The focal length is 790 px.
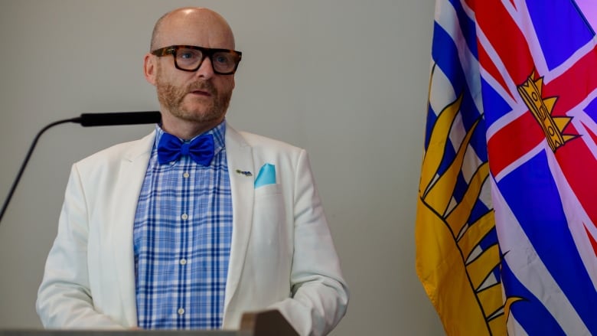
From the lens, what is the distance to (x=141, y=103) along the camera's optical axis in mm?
3119

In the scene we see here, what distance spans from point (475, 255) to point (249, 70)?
1.14 meters

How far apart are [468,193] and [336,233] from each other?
59 centimetres

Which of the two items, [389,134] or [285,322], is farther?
[389,134]

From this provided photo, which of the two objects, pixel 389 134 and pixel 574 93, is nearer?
pixel 574 93

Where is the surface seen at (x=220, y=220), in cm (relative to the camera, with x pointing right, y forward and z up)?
(-21, 217, -14)

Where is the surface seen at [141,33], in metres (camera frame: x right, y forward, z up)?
(-0.63, 3.16, 0.54)

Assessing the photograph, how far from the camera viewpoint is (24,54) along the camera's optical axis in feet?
10.4

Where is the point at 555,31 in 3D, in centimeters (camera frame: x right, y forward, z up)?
(82, 250, 43)

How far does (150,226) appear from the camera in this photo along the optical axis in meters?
2.16

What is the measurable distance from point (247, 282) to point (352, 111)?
45.6 inches

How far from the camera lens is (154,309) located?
6.85ft

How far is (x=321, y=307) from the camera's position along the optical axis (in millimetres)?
2051

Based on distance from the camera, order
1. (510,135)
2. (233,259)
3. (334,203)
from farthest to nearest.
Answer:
(334,203) > (510,135) > (233,259)

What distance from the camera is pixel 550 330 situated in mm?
2365

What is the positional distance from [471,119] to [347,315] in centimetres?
89

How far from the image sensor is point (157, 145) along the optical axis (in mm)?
2334

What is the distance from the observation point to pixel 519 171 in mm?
2455

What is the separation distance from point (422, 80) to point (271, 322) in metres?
2.03

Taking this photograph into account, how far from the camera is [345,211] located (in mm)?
3033

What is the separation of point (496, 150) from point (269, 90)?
0.99 meters

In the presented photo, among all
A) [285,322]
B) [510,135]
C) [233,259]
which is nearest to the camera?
[285,322]
